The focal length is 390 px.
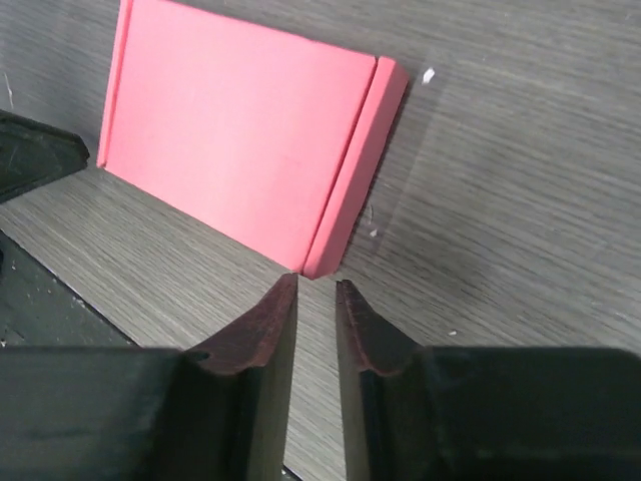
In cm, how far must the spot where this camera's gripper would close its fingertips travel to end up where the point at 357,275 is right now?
2.4

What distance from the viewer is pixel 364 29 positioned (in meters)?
0.15

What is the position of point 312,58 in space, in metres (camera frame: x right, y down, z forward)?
(-0.003, -0.063, 0.136)

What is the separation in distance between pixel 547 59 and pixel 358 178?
7.2cm

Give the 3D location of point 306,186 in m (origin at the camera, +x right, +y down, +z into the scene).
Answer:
(-0.005, -0.019, 0.142)

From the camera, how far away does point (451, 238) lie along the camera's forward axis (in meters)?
0.15

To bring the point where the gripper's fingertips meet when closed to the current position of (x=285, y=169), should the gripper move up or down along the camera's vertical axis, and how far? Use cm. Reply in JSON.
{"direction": "up", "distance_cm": 4.4}

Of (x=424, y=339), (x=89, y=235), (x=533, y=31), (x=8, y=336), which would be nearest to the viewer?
(x=533, y=31)

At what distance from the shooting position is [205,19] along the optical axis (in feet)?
0.50

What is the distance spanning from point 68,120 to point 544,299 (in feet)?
0.89

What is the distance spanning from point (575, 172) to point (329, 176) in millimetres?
81

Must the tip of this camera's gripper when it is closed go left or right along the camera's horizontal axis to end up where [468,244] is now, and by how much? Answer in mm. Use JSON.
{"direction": "right", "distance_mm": 56}

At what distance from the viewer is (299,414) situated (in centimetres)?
18.7

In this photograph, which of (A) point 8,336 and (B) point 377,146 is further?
(A) point 8,336

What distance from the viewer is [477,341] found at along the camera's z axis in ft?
0.48

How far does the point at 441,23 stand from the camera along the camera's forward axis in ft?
0.46

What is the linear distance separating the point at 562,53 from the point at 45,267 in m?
0.32

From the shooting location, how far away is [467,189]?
142 millimetres

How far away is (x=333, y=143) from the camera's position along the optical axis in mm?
136

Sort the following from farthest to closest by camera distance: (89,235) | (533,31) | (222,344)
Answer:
(89,235), (533,31), (222,344)

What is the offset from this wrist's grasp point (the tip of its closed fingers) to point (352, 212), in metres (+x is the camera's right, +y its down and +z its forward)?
(0.014, -0.028, 0.001)

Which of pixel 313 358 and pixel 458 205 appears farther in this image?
pixel 313 358

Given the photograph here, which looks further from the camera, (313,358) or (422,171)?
(313,358)

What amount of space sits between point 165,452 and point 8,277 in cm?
33.2

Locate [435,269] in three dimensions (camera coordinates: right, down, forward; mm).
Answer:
(43, 11, 150)

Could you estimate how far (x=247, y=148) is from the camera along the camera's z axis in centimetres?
15.1

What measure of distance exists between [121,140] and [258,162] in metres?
0.08
